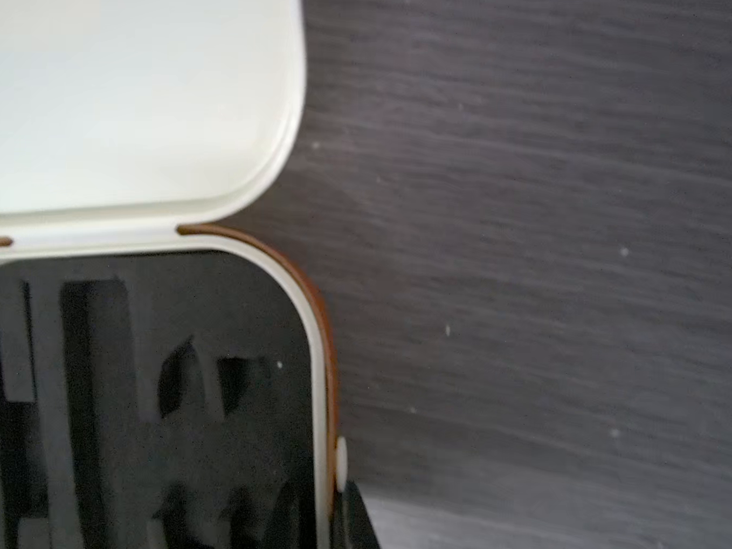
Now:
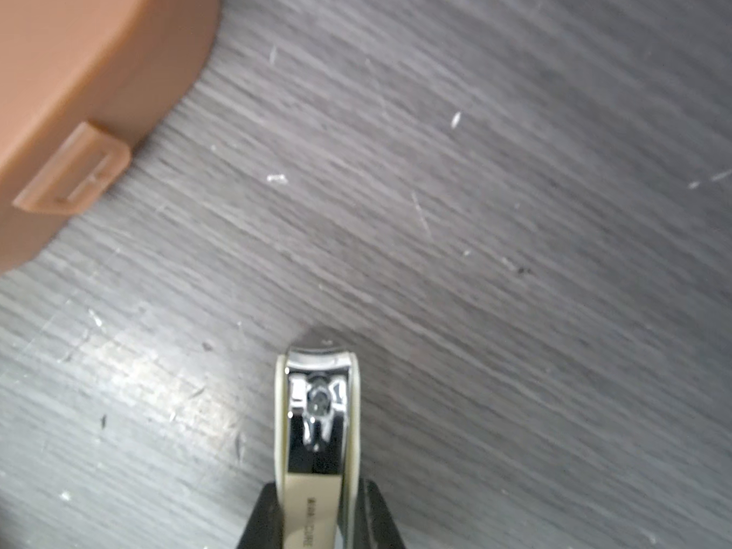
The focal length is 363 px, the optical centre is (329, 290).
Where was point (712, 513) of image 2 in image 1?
out of view
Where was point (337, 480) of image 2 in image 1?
moved
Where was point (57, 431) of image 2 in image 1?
out of view
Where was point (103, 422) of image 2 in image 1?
out of view
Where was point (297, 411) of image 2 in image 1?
out of view
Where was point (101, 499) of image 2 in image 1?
out of view
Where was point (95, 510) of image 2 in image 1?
out of view
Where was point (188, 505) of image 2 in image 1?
out of view
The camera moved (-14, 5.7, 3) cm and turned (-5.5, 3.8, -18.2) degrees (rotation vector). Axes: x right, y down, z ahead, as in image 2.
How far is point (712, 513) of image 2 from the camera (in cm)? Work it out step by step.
Same point in image 1: out of view, so can't triangulate
Depth by eye: about 9.4 cm
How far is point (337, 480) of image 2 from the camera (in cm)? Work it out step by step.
Same point in image 1: it moved, so can't triangulate
Depth by eye: about 7.8 cm
